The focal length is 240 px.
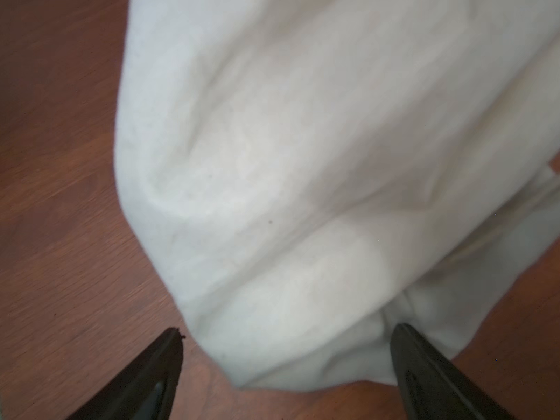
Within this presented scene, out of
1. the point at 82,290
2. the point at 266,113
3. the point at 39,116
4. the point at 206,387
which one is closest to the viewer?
the point at 266,113

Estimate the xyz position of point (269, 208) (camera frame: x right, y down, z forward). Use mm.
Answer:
(-4, -1, 88)

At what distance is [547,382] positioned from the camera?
0.15 metres

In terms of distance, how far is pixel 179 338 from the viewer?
89mm

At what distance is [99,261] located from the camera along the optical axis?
190 millimetres

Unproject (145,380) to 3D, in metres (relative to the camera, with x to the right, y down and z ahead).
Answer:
(-0.039, 0.046, 0.071)

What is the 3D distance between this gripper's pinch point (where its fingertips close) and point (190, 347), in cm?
10.9

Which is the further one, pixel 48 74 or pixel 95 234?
pixel 48 74

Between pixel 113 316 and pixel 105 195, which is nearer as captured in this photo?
pixel 113 316

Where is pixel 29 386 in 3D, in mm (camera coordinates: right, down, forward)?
(-173, 114, 172)

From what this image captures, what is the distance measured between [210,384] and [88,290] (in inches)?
4.47

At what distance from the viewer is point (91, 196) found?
8.08 inches

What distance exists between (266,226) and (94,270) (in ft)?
0.57

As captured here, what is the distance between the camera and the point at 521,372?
153 millimetres

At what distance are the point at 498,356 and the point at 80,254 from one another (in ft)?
1.03

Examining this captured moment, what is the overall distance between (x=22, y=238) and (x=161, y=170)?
198 mm

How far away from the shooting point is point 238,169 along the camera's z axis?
0.09m

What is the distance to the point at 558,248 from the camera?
16.9 centimetres

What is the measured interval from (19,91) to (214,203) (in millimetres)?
291

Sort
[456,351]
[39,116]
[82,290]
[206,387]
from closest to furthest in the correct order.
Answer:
[456,351] < [206,387] < [82,290] < [39,116]

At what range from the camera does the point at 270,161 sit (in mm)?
88

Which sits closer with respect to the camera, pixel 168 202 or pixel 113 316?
pixel 168 202

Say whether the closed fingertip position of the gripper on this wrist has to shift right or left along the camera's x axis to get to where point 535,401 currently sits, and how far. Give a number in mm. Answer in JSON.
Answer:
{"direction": "right", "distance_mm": 162}

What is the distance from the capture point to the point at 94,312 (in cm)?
18.1

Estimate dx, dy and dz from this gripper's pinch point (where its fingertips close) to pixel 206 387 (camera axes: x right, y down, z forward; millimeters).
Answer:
(-54, 63, 68)

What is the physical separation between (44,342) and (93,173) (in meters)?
0.12

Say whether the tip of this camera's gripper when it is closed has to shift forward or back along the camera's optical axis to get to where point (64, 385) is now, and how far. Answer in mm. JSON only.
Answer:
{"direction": "forward", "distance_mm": 75}
